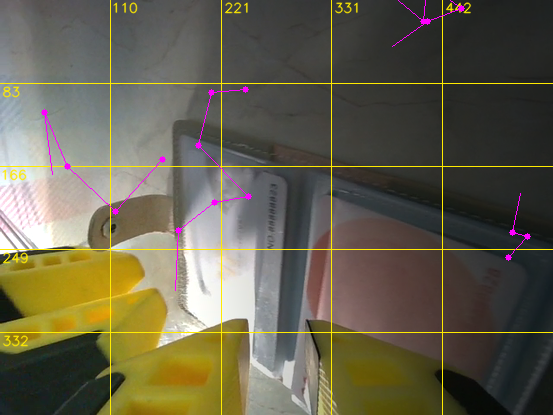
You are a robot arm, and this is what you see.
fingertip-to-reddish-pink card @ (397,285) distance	0.036 m
